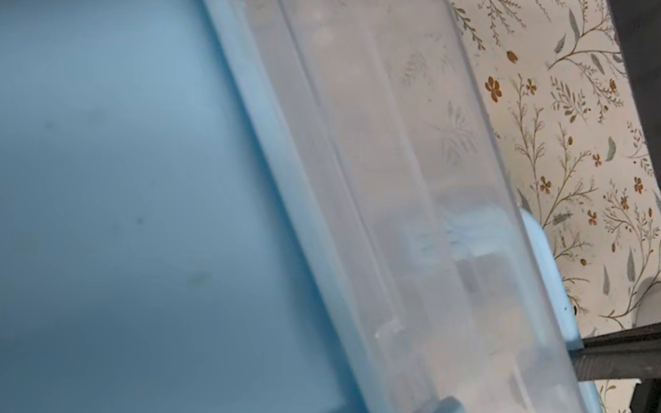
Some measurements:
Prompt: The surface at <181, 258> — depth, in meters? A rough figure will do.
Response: 0.11 m

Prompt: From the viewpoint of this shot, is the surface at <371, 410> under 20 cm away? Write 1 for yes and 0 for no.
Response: 1

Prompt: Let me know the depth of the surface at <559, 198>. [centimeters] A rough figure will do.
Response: 40 cm

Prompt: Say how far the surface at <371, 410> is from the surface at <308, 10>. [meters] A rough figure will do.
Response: 0.08 m

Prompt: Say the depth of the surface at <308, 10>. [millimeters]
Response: 127 mm

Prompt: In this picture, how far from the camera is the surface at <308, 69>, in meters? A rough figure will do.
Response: 0.12 m

